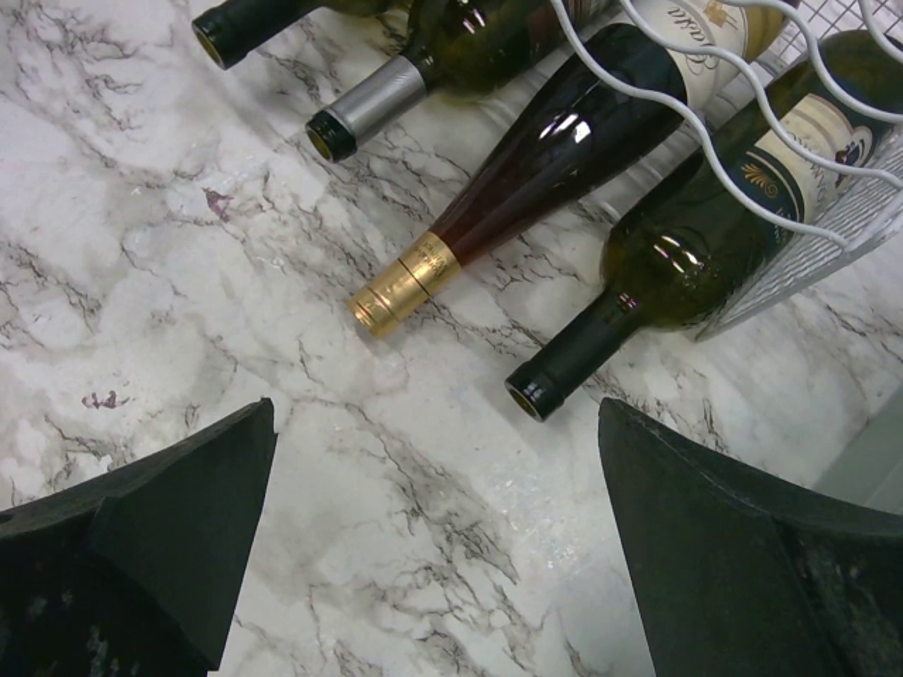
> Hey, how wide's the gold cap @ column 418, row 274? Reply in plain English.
The real width of the gold cap @ column 418, row 274 is roughly 2.7cm.
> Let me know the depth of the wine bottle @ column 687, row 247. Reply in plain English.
The scene depth at the wine bottle @ column 687, row 247 is 28.0cm.
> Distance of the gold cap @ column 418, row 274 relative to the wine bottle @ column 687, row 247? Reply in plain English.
The actual distance between the wine bottle @ column 687, row 247 and the gold cap @ column 418, row 274 is close to 14.0cm.
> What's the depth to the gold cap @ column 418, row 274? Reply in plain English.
Along the camera's viewing axis, the gold cap @ column 418, row 274 is 30.0cm out.
